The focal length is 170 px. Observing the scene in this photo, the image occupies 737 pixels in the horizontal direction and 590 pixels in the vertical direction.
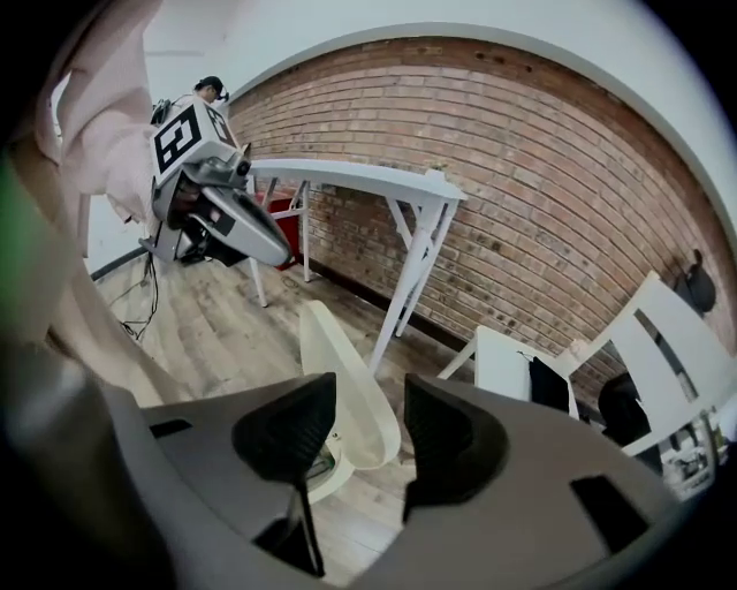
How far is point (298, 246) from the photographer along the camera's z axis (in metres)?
1.266

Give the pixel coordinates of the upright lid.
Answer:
(350, 386)

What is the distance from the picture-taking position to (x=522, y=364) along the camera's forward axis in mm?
368

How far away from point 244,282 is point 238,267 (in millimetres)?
224

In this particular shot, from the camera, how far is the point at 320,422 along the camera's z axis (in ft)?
0.268

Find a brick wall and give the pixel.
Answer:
(517, 172)

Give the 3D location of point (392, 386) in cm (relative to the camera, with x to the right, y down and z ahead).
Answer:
(10.2, 42.1, 70.8)

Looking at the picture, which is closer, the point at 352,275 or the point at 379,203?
the point at 379,203

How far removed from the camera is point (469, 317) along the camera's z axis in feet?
2.663

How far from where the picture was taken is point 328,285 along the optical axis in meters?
1.192

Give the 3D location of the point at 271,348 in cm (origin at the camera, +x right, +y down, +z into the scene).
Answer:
(-46.5, 27.2, 74.1)

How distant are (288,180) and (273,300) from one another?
836 millimetres

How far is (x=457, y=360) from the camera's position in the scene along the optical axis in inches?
21.76

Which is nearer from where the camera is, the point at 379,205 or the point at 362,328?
the point at 379,205

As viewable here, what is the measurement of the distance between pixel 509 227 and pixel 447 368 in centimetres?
60.2

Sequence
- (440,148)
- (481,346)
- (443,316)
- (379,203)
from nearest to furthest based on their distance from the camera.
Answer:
(481,346)
(440,148)
(379,203)
(443,316)

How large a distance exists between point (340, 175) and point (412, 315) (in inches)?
32.63

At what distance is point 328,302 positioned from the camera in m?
1.060

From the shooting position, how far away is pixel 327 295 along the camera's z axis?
1111mm
